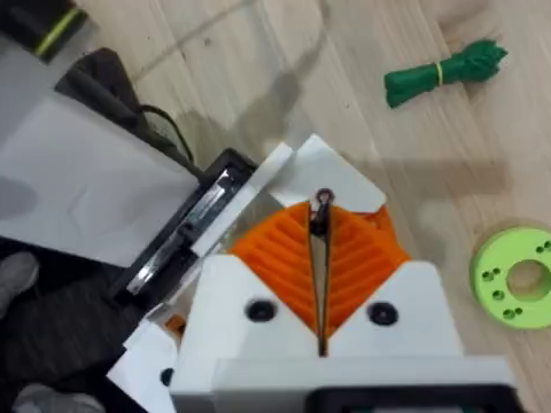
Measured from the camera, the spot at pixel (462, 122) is 364 mm away.
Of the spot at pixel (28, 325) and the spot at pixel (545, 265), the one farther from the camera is the spot at pixel (28, 325).
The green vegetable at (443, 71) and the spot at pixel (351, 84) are 81 mm apart.
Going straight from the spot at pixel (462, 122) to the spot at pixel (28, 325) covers 1516 mm.
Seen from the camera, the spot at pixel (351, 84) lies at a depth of 380 mm.
